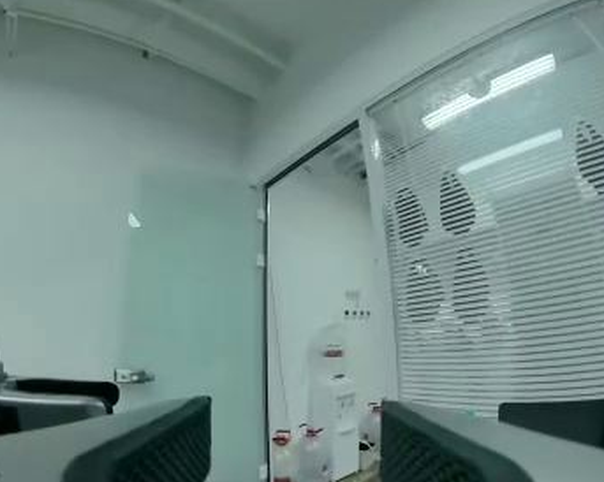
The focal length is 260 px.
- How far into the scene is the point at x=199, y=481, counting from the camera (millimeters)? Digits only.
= 67
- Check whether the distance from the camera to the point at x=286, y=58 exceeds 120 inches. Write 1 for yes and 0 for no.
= 0
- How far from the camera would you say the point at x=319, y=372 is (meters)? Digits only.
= 2.005
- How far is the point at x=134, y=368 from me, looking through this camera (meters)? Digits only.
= 1.180
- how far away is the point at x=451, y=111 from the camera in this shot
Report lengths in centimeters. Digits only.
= 99.9
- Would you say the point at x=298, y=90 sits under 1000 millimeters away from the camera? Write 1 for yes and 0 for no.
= 0
